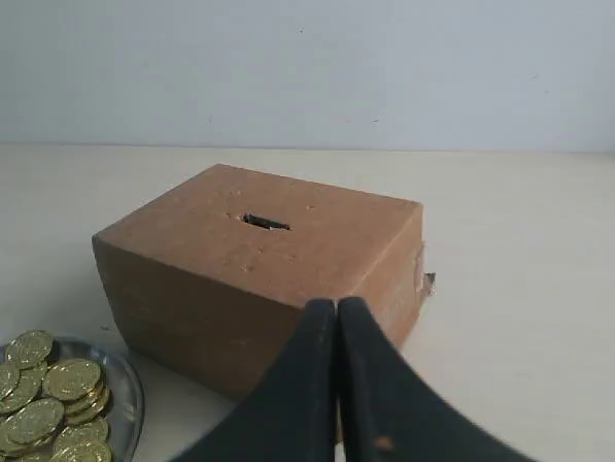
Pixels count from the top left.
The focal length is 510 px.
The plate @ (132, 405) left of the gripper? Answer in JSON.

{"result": true}

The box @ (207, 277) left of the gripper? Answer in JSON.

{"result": true}

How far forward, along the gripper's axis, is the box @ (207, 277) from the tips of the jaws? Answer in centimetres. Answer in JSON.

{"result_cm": 16.5}

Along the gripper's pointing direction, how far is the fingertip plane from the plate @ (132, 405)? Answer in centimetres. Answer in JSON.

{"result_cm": 18.3}

